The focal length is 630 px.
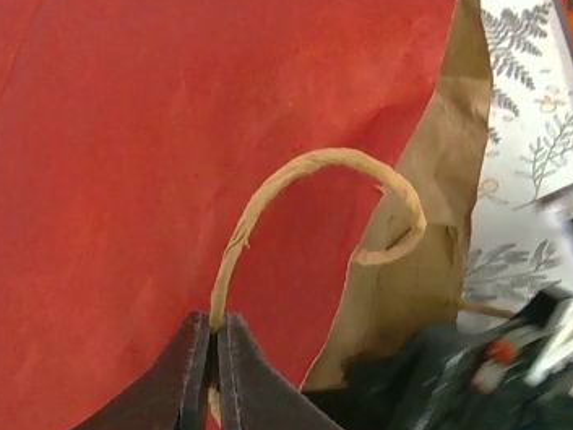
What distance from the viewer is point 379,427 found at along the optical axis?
21.5cm

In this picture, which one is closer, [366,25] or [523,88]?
[366,25]

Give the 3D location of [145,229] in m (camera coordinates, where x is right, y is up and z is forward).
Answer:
(-0.057, -0.006, 0.252)

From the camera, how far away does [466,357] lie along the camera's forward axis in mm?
212

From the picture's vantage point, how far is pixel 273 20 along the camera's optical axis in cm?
26.8

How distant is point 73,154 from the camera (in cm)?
27.6

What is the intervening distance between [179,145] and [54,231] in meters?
0.066

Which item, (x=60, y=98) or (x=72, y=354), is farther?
(x=60, y=98)

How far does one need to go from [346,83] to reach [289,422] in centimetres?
18.4

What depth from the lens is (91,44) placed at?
295mm

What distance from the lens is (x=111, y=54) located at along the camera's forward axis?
0.948ft

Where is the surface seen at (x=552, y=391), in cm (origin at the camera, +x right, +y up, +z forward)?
(9.6, -6.5, 23.5)

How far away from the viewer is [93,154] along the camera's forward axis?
272 millimetres

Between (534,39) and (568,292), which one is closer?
(568,292)

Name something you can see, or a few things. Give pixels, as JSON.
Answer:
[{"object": "cord handle", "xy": [330, 158]}]

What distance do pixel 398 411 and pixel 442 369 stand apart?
21 mm

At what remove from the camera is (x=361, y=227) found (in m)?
0.215

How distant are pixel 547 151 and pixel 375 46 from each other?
16.8 centimetres
